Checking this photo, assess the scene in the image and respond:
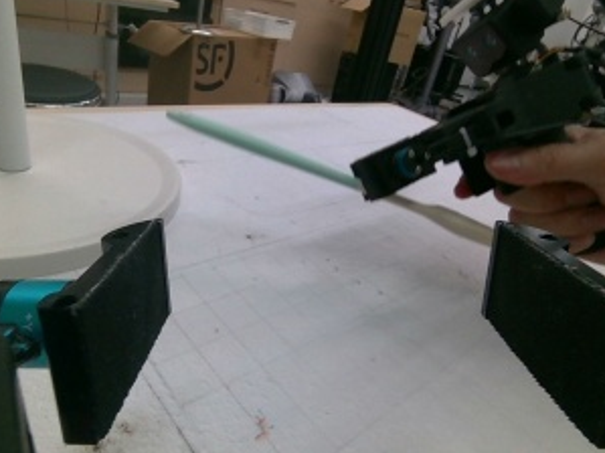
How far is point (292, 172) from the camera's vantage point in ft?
1.300

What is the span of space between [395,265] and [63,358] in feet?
0.826

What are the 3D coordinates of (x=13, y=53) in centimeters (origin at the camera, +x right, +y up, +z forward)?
(-16.3, 9.7, 23.9)

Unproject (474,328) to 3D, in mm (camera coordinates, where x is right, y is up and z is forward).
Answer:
(98, -59, 255)

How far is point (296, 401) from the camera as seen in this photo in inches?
7.20

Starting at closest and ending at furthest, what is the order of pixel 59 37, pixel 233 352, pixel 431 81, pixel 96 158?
1. pixel 233 352
2. pixel 96 158
3. pixel 59 37
4. pixel 431 81

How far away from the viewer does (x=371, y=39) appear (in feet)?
5.018

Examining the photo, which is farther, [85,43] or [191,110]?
[85,43]

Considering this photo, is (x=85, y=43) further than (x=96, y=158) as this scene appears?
Yes

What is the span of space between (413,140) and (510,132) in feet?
0.154

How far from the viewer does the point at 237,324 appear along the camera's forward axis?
0.700 feet

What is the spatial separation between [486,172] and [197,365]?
196 millimetres

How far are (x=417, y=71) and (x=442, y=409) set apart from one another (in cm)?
382.7

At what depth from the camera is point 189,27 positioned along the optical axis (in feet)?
5.884

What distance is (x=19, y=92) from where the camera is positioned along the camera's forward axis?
25.0 cm

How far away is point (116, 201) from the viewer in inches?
10.57

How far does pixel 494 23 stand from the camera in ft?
0.785

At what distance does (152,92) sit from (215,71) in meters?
0.311

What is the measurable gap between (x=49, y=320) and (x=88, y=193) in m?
0.229

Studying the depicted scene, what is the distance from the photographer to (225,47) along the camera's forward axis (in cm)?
186.6

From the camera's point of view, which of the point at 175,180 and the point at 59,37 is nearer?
the point at 175,180

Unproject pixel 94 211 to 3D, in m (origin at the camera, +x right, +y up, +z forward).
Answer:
(-0.122, 0.009, 0.252)

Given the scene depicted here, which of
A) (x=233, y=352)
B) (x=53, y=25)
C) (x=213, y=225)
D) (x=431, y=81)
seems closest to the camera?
(x=233, y=352)
